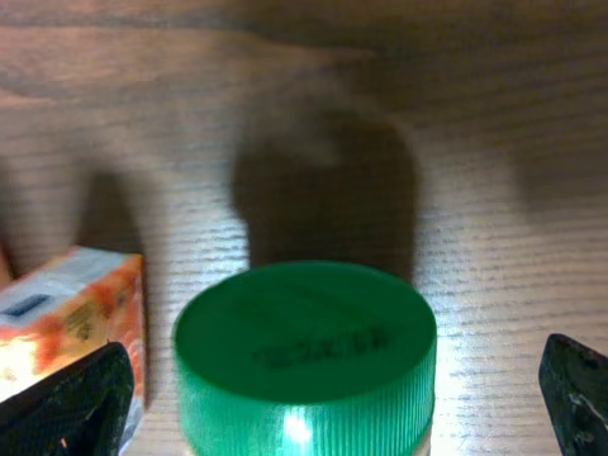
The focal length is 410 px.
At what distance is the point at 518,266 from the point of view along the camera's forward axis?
12.6cm

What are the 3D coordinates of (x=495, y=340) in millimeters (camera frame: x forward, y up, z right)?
(135, -38, 65)

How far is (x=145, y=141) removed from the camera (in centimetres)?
13.2

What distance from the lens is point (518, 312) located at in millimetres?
131

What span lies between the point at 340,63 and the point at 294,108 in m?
0.018

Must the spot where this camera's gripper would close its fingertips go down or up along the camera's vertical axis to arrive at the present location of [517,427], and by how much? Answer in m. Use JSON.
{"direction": "down", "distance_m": 0.039}

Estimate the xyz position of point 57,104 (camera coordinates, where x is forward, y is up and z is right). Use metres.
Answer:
(0.133, 0.039, -0.077)

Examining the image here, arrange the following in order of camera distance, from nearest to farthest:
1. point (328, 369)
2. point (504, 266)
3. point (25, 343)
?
1. point (328, 369)
2. point (25, 343)
3. point (504, 266)

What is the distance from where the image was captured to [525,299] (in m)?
0.129

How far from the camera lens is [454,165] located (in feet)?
0.392

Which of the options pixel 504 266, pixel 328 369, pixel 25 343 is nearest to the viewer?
pixel 328 369

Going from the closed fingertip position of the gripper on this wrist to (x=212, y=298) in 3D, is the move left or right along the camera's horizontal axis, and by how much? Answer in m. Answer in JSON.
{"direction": "left", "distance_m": 0.029}

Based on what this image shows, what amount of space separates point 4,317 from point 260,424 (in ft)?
0.243

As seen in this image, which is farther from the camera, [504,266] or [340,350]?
[504,266]

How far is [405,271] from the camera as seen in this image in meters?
0.133

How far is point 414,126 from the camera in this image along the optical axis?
0.386 feet

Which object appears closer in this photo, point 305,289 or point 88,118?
point 305,289

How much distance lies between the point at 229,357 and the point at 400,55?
0.090m

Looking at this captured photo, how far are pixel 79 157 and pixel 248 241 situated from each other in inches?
2.42

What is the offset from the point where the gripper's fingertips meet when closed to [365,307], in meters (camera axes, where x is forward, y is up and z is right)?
(0.005, 0.015, 0.010)

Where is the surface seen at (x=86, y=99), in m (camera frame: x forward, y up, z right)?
(0.131, 0.040, -0.067)

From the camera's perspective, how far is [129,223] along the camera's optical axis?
0.468ft

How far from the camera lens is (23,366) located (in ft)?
0.333

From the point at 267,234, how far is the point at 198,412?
0.064 m

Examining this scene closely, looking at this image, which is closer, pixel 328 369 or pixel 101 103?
pixel 328 369

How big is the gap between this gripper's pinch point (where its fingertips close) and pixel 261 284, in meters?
0.030

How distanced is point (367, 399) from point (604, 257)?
0.313ft
